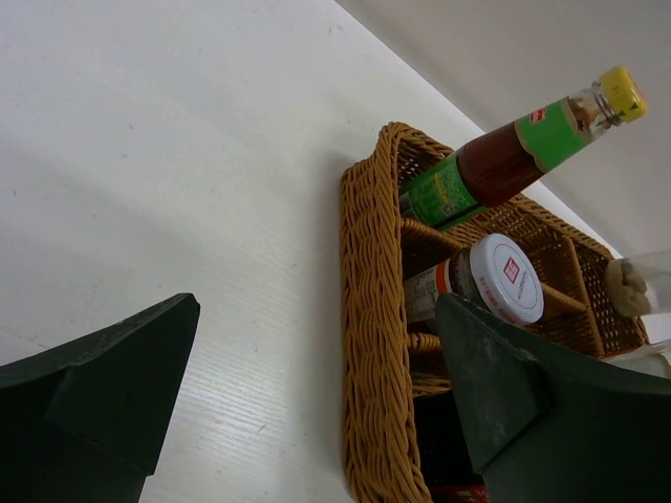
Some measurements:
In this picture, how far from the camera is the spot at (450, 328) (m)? approx. 0.133 m
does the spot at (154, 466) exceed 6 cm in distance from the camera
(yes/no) yes
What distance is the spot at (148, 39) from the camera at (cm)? approx. 30.0 cm
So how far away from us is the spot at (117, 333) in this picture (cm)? approx. 10.2 cm
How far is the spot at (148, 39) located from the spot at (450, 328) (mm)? approx. 303 mm
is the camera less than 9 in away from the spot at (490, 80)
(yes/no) no
